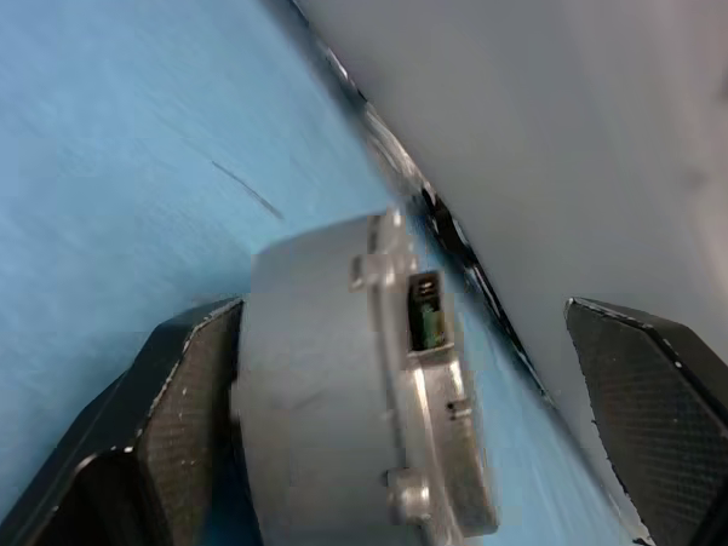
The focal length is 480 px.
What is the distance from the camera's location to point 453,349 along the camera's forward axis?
78mm

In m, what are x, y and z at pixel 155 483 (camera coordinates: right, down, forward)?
(-0.027, 0.027, 0.061)

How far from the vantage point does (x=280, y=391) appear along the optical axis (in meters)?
0.075

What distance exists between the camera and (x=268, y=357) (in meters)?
0.078

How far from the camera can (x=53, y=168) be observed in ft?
0.336

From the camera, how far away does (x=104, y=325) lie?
9.3 centimetres

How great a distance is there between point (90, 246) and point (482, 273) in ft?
1.680

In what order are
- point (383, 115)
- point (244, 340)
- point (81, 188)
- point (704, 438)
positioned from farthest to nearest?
point (383, 115), point (81, 188), point (244, 340), point (704, 438)

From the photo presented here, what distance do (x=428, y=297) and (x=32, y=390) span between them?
0.068 m

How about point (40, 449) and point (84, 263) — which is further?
point (84, 263)

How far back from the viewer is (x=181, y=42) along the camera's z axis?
194 mm

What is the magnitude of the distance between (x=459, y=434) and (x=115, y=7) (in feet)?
0.579

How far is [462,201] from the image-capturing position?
53.3cm

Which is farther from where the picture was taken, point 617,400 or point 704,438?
point 617,400

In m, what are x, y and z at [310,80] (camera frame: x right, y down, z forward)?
(-0.042, -0.152, 0.377)

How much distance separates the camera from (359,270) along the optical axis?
84mm

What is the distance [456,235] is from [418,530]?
0.489 metres

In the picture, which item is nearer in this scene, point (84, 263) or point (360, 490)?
point (360, 490)

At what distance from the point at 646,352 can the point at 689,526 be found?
2.4 cm

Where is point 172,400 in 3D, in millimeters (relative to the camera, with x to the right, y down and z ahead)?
(-27, 18, 67)

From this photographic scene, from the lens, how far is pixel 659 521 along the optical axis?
71 mm

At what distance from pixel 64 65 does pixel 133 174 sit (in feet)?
0.110

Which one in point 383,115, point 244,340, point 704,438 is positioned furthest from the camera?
point 383,115
